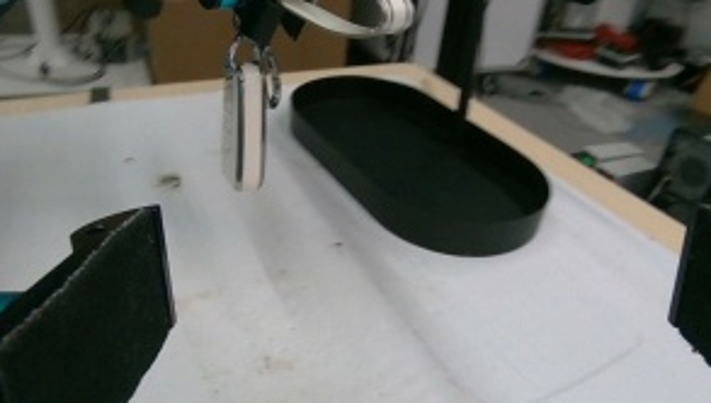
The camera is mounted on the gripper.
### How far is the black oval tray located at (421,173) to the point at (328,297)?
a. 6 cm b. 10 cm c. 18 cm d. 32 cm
c

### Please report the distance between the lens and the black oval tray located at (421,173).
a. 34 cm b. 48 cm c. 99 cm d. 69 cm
b

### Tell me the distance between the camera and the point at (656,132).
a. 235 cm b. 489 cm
a

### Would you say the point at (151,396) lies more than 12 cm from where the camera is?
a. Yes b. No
a

